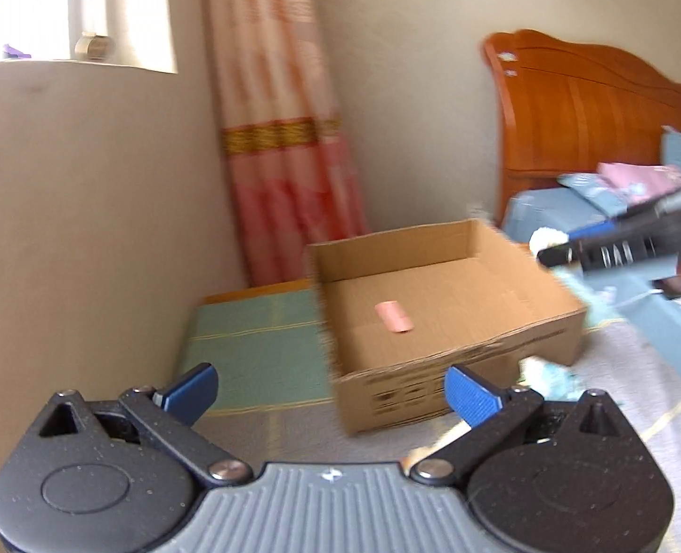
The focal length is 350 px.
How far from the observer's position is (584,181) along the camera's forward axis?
1000mm

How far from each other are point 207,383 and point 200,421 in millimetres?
227

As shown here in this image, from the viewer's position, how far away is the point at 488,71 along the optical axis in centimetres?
109.8

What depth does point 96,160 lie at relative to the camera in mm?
256

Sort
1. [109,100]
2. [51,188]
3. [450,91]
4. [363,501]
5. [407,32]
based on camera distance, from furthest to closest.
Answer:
[450,91], [407,32], [109,100], [51,188], [363,501]

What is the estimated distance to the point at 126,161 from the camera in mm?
317

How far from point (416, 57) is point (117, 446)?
1.332 m

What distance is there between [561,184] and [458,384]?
1348mm

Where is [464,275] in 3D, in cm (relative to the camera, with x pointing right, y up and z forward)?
(17.1, 0.2, 46.4)

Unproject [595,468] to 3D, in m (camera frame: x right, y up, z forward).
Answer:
(0.052, -0.038, 0.048)

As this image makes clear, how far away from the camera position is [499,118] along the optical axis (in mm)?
1086

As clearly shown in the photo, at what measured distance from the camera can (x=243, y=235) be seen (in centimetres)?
85.3

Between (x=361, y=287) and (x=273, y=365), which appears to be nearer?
(x=273, y=365)

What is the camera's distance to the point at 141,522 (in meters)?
0.039

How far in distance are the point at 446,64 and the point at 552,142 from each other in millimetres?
484

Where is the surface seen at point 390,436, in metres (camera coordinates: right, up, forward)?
(0.044, -0.138, 0.278)

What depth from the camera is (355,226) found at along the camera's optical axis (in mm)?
1031

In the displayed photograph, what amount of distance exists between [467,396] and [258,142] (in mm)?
779

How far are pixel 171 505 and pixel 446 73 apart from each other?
137.6 cm

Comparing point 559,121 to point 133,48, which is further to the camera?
point 559,121

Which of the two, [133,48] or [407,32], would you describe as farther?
[407,32]

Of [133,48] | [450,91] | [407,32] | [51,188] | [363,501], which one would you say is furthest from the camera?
[450,91]

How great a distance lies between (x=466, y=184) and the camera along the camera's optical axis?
51.43 inches
